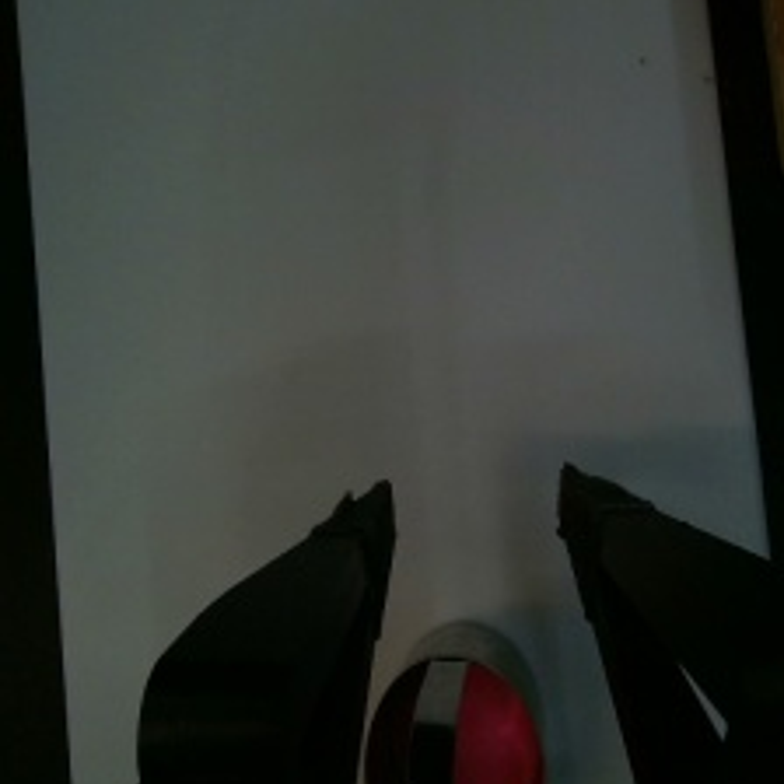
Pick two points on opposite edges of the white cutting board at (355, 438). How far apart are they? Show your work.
Physical size ≈ 28.0 cm
Edge pixels: (50, 458), (749, 414)
Size in the image = √((749 − 50)² + (458 − 414)²) = 700 px
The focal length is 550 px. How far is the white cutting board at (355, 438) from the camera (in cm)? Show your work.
Depth = focal length × physical size ÷ size in the image = 550 × 28.0 ÷ 700 = 22.0 cm
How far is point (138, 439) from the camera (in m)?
0.227
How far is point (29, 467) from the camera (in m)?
0.233
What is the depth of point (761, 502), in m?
0.193
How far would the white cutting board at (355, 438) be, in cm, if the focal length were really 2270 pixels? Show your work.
Depth = focal length × physical size ÷ size in the image = 2270 × 28.0 ÷ 700 = 90.8 cm
